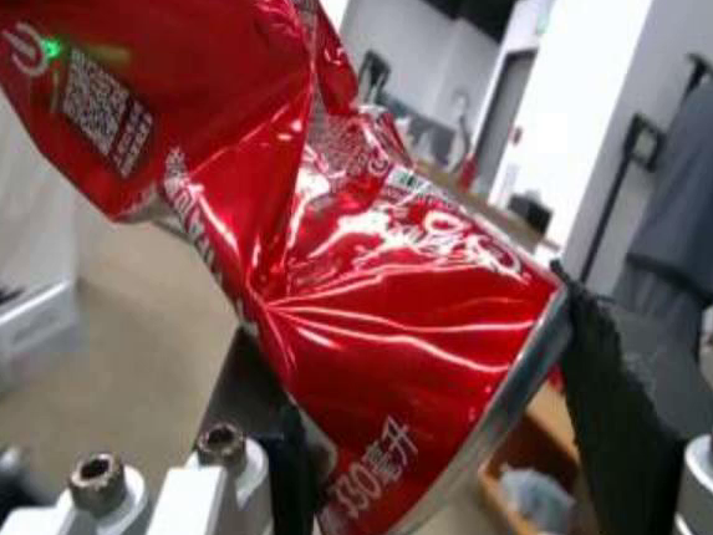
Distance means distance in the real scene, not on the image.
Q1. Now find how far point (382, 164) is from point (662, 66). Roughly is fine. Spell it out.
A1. Three hundred eighty-five centimetres.

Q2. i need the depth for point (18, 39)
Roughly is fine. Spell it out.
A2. Thirteen centimetres.

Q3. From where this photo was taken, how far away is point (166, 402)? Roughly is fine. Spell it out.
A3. One hundred fifty-three centimetres.

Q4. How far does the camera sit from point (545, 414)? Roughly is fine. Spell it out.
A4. One hundred forty-four centimetres.

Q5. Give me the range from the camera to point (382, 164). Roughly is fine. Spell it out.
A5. Twelve centimetres.

